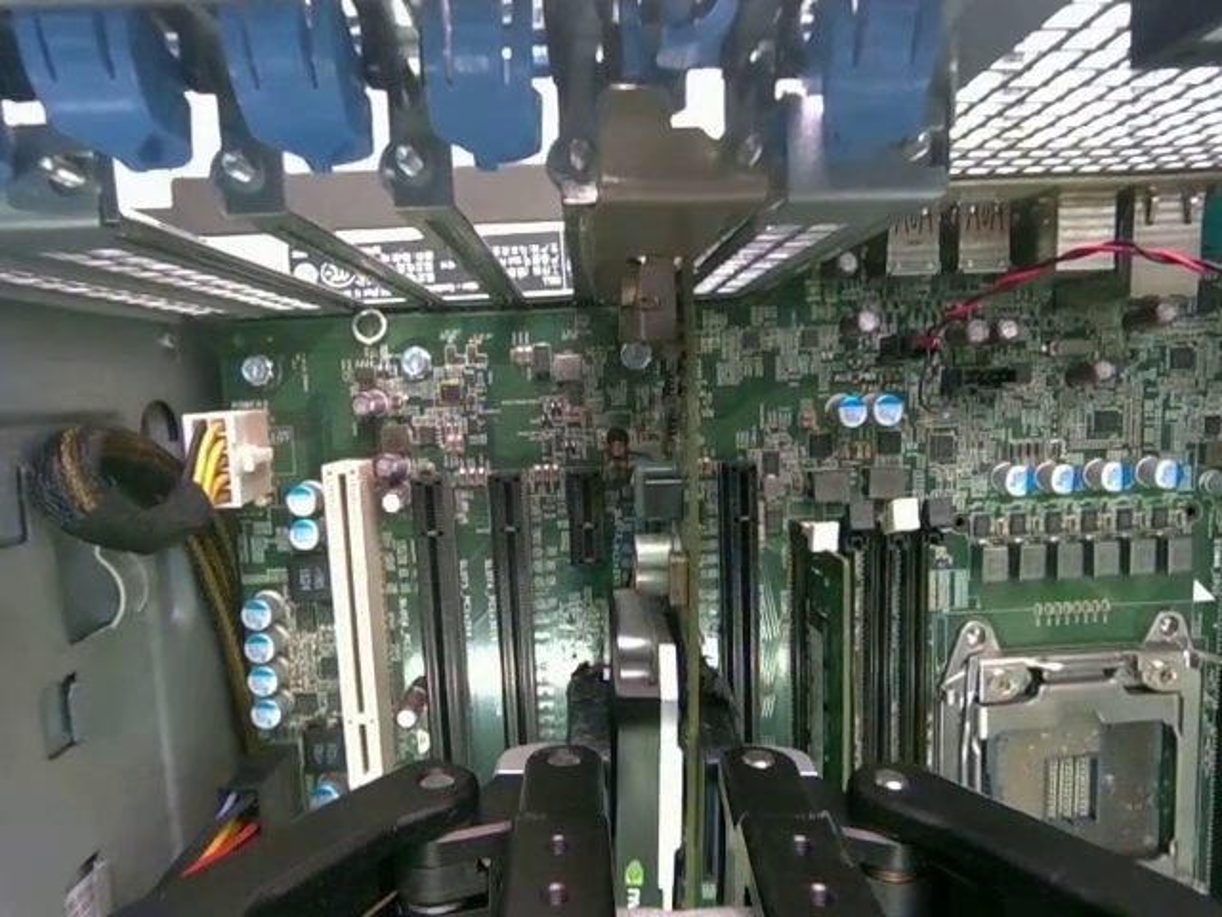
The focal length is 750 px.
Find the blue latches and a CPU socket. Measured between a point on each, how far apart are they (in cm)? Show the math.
Blue latches: at (287, 77), depth ≈ 7.5 cm
CPU socket: at (1060, 746), depth ≈ 21.2 cm
Difference in the image plane ≈ 20.0 cm
Depth difference = 21.2 - 7.5 = 13.7 cm
Distance = sqrt(difference in the image plane^2 + depth difference^2) = sqrt(20.0^2 + 13.7^2) = 24.2 cm
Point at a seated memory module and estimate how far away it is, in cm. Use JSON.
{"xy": [827, 650], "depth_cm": 19.1}
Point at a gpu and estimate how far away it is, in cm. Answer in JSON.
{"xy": [650, 658], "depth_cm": 13.1}
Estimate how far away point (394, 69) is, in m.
0.085
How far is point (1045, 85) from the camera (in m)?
0.111
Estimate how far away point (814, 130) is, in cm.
8.9
